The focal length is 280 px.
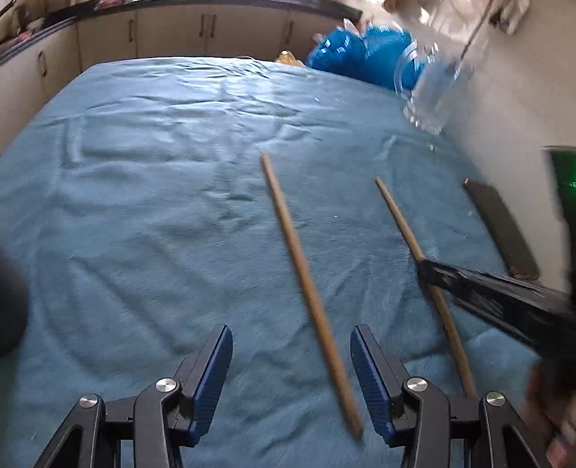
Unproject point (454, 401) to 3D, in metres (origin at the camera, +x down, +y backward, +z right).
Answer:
(0.052, -0.065, 0.054)

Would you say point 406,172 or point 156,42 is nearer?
point 406,172

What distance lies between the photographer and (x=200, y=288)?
0.542 feet

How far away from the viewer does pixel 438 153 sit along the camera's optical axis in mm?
371

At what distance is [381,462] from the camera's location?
0.377ft

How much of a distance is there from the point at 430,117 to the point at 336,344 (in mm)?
434

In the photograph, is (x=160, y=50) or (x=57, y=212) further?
(x=160, y=50)

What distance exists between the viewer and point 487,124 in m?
0.463

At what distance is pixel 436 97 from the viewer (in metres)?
0.383

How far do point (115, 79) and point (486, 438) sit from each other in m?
0.528

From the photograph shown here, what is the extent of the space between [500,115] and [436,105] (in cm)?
19.9

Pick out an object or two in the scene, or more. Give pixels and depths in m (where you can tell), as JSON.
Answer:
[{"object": "clear glass mug", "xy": [435, 93]}, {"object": "blue cloth", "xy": [137, 210], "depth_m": 0.189}]

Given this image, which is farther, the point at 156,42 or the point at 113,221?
the point at 156,42

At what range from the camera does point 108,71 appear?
0.345 metres

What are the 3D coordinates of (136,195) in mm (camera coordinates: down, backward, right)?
(-33, -198, -121)

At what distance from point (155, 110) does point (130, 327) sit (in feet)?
0.837

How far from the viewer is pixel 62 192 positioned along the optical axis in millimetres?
182

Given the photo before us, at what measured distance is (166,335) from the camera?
0.142m
